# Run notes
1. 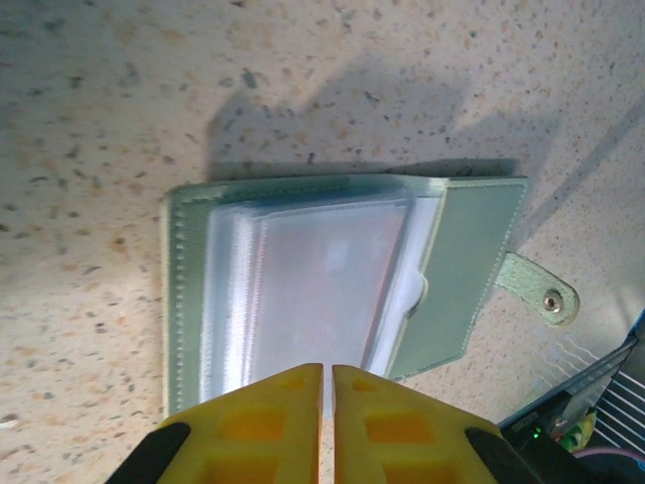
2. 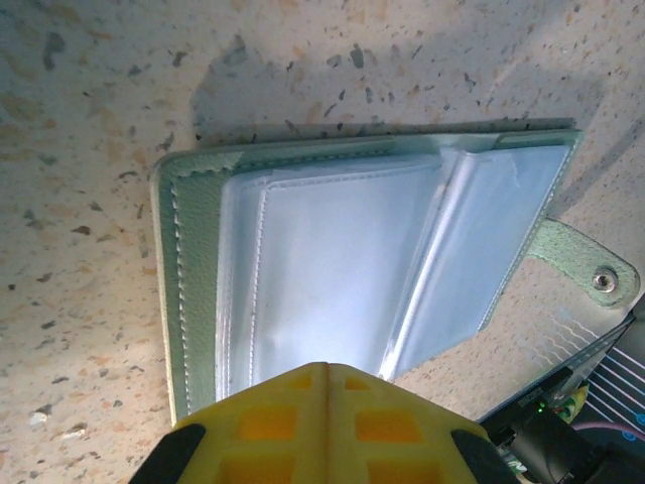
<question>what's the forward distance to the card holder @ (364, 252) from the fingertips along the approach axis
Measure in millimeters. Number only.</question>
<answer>28</answer>
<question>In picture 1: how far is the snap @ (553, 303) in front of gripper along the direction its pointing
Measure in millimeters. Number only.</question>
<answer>83</answer>
